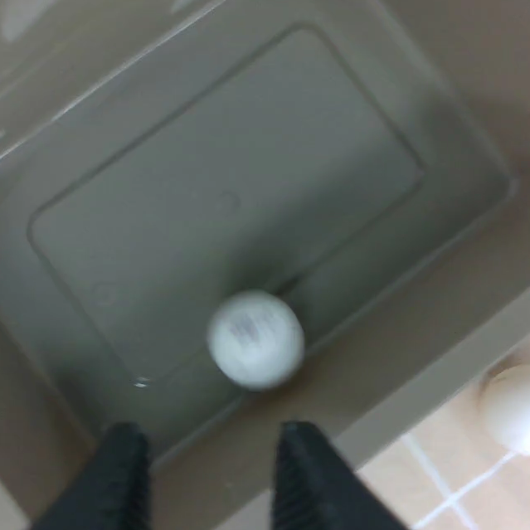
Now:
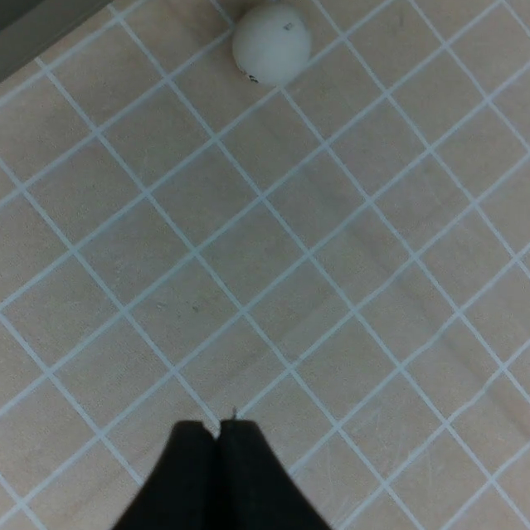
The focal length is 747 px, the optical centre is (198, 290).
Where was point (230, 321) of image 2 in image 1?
out of view
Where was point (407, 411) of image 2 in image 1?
out of view
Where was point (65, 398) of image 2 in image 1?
out of view
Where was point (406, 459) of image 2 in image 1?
out of view
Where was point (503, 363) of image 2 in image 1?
out of view
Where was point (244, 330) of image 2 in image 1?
out of view
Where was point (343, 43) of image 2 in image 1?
out of view
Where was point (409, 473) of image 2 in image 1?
out of view
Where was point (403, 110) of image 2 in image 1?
out of view
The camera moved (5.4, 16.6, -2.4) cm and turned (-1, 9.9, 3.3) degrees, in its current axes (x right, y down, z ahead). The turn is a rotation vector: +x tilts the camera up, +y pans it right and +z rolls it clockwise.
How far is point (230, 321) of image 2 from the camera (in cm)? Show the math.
In image 1: out of view, so can't triangulate
Depth by eye ≈ 38.4 cm
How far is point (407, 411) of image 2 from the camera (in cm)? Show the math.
In image 1: out of view, so can't triangulate
Depth by eye ≈ 40.0 cm
